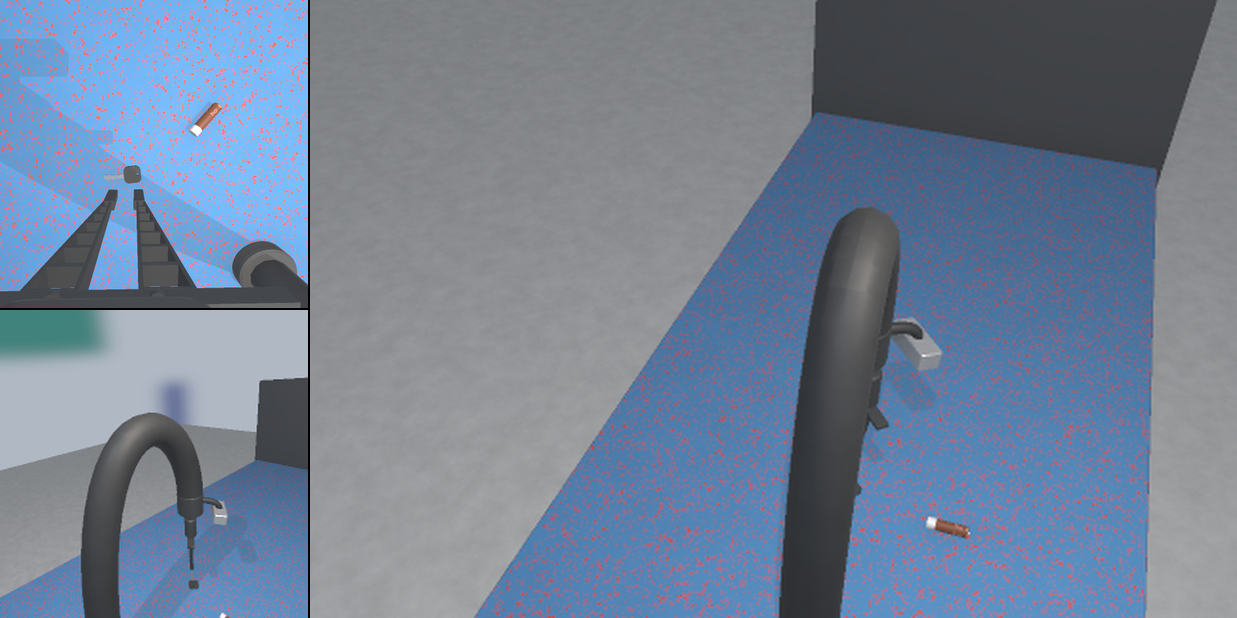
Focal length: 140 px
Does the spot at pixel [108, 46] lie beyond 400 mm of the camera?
No.

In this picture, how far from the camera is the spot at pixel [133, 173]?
216 mm.

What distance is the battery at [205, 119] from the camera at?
208 mm.

